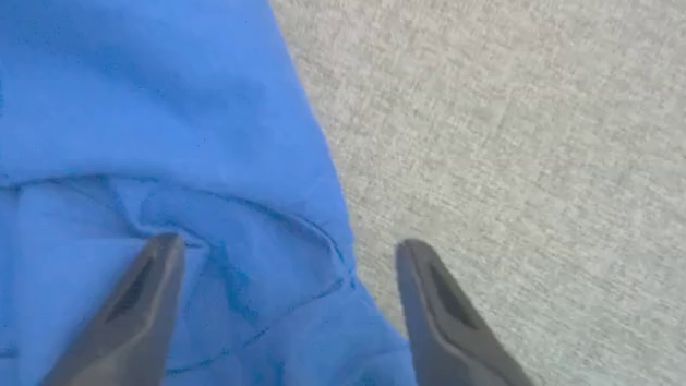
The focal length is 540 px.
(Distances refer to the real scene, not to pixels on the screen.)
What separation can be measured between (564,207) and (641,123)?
0.107ft

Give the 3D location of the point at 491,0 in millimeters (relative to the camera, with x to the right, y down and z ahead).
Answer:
(40, -53, 154)

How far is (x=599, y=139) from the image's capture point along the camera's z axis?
0.15 meters

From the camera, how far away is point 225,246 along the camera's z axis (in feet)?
0.36

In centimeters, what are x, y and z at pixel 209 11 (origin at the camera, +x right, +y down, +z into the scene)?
(-2.7, -3.7, 10.8)

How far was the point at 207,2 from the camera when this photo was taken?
4.28 inches

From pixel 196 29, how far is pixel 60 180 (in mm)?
41

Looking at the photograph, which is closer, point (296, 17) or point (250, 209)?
point (250, 209)

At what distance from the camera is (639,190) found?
147mm

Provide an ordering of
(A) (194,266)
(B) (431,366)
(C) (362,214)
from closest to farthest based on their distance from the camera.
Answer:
(B) (431,366)
(A) (194,266)
(C) (362,214)

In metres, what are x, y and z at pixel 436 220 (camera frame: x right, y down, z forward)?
(0.023, 0.007, 0.138)

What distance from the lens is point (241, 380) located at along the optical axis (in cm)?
10.8

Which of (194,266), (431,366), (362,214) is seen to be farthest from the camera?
(362,214)

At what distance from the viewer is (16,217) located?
0.10 metres

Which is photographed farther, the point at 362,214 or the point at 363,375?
the point at 362,214

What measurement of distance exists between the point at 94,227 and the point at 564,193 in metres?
0.11

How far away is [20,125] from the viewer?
3.83 inches

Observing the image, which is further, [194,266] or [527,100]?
[527,100]

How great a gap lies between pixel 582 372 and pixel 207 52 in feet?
0.37

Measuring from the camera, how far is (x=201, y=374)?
0.349 ft

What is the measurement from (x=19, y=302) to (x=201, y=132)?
0.05 m

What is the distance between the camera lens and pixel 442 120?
0.14 m

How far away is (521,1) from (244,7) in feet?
0.27
